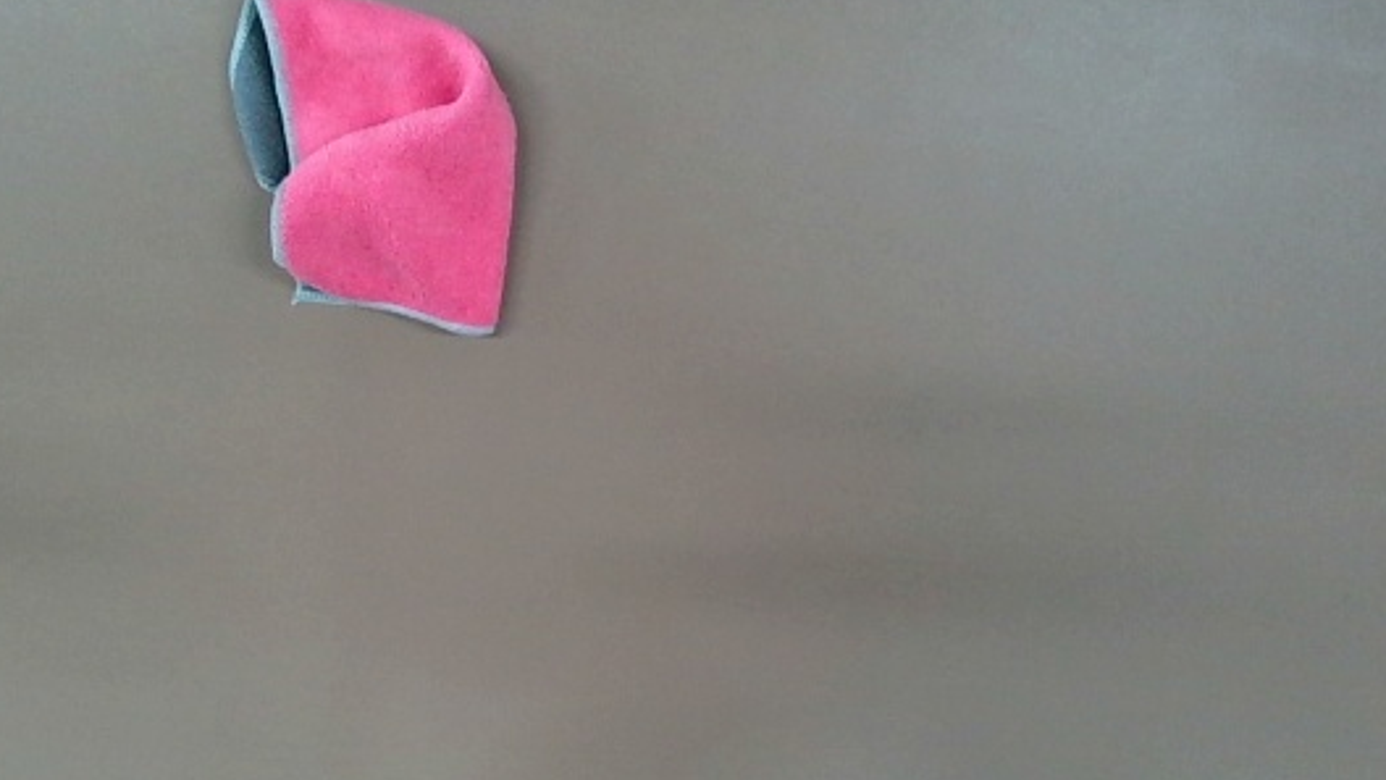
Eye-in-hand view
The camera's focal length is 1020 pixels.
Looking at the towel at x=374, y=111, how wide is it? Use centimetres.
13.6 centimetres.
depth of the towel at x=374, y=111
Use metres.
0.498 metres.
